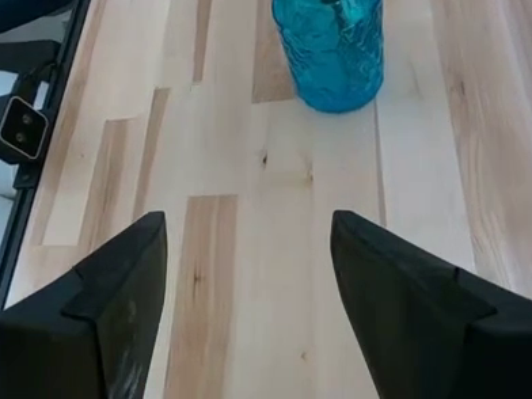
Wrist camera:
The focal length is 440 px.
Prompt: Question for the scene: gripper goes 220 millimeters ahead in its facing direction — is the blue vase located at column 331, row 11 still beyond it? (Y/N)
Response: N

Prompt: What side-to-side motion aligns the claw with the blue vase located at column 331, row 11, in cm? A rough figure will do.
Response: right 6 centimeters

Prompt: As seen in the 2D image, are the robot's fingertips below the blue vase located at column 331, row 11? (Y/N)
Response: Y

